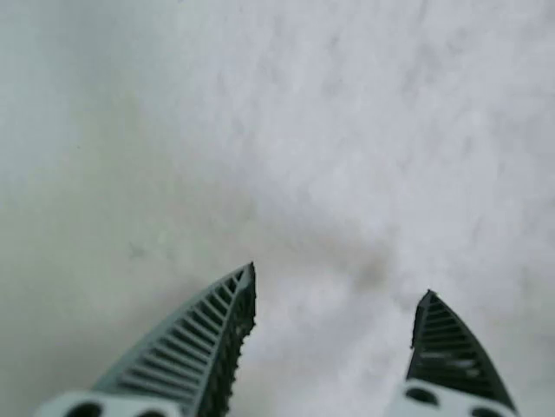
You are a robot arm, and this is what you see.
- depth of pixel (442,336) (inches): 3.8
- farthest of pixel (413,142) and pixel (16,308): pixel (16,308)
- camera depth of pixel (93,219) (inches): 6.1
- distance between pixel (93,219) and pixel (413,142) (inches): 4.8
